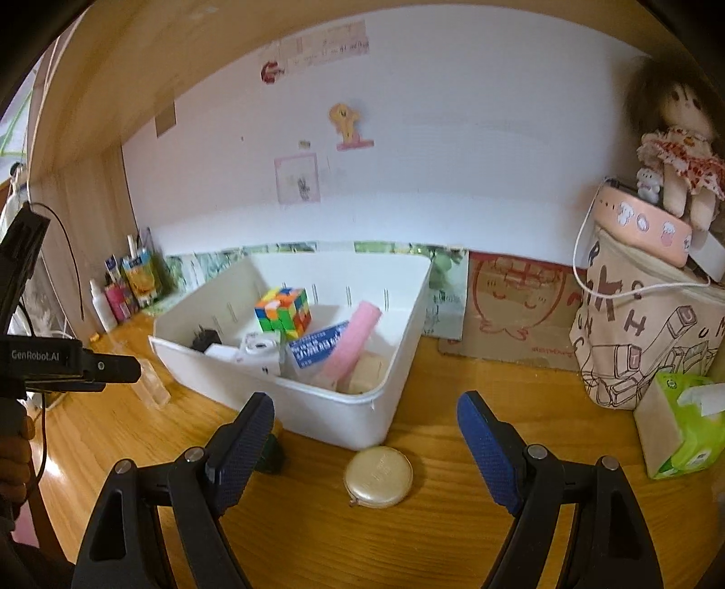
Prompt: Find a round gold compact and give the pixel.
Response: 379,476

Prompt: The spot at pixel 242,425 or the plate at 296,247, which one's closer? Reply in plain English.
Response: I don't see any plate in this image.

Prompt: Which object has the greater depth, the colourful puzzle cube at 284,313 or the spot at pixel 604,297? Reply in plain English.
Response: Between the colourful puzzle cube at 284,313 and the spot at pixel 604,297, the object deeper in the scene is the colourful puzzle cube at 284,313.

